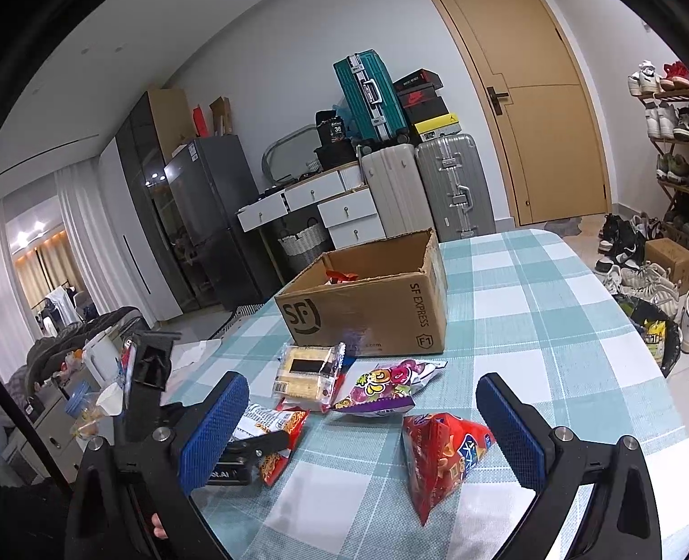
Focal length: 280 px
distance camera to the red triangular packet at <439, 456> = 0.5 ft.
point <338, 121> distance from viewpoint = 5.7 ft.
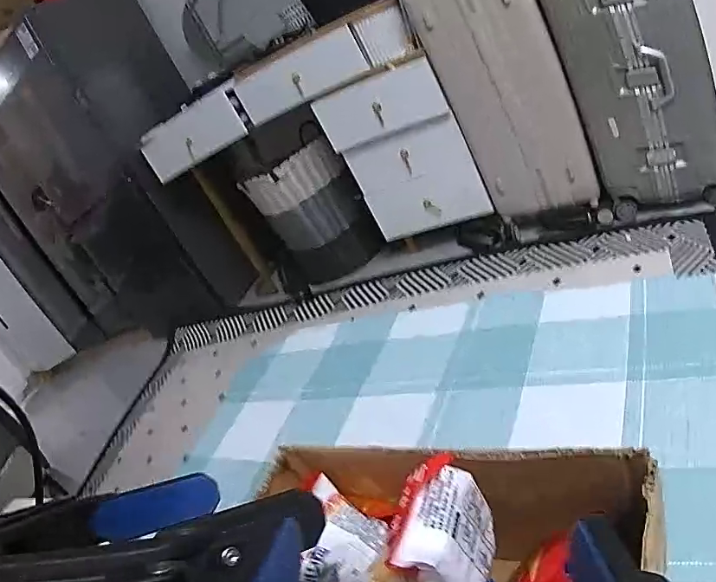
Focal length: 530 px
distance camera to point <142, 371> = 7.8 ft.
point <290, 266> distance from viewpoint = 6.9 ft.
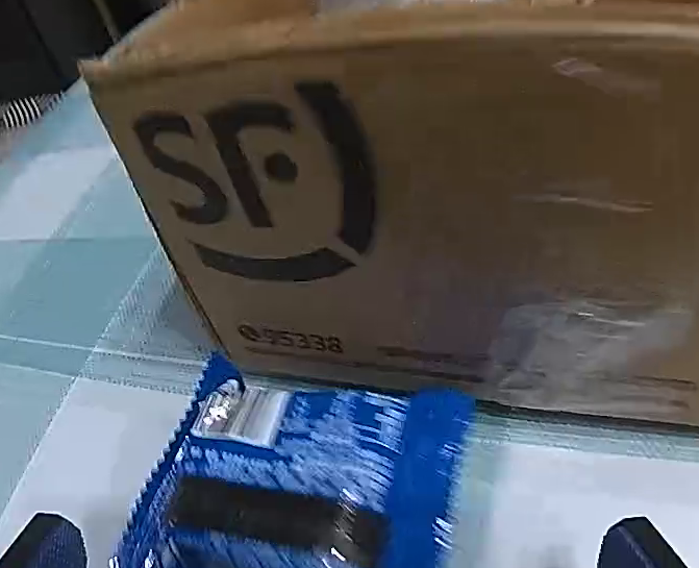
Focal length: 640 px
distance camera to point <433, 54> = 0.3 ft.
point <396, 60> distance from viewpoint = 0.3 ft.
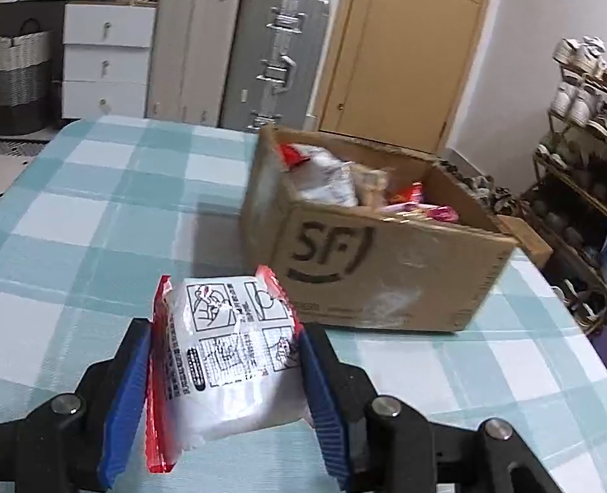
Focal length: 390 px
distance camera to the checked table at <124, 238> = 1.2 ft.
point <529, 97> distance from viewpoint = 7.3 ft.
